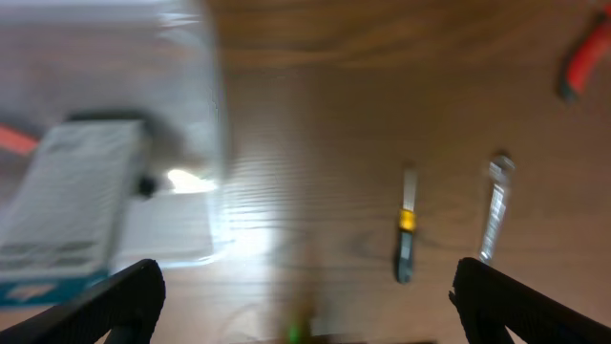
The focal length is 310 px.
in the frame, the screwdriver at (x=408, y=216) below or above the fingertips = above
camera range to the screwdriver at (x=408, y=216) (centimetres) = 34.3
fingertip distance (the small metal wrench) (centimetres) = 32.8
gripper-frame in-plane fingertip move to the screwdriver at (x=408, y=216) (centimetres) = right 11.5 / down 11.7
